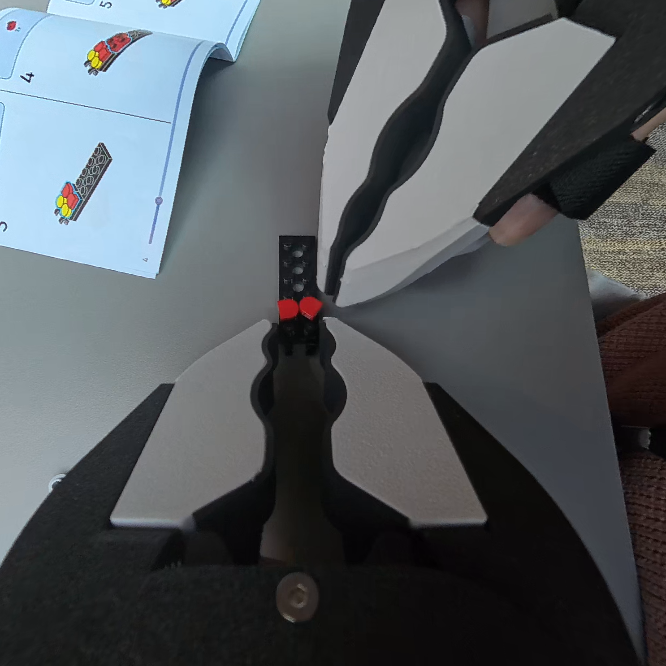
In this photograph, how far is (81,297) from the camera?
144mm

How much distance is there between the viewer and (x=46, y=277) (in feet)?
0.47

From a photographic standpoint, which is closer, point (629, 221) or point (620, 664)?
point (620, 664)

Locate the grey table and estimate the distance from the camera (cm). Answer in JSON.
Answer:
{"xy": [11, 360], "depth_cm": 13.3}

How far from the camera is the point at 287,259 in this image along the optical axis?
0.15m

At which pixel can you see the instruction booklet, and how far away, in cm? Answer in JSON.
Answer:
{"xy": [67, 141], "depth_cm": 14.9}

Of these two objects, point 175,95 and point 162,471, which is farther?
point 175,95

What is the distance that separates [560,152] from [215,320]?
0.400 ft

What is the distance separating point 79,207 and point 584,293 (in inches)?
8.71

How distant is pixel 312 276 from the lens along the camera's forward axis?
0.15m

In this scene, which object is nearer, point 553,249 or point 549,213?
point 549,213

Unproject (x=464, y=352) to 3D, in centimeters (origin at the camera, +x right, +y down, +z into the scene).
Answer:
(5.2, 0.8, 15.4)

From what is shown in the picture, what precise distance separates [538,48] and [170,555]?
13.0 cm

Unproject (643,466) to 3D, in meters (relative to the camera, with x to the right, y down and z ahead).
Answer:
(0.113, 0.050, 0.142)

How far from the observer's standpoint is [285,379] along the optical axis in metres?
0.14

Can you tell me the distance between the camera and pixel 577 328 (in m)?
0.16

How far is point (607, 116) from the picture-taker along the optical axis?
8.4cm

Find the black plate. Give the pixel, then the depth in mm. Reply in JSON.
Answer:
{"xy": [296, 265], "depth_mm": 155}

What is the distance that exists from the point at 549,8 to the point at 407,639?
142 millimetres

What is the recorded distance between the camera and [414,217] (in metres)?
0.11
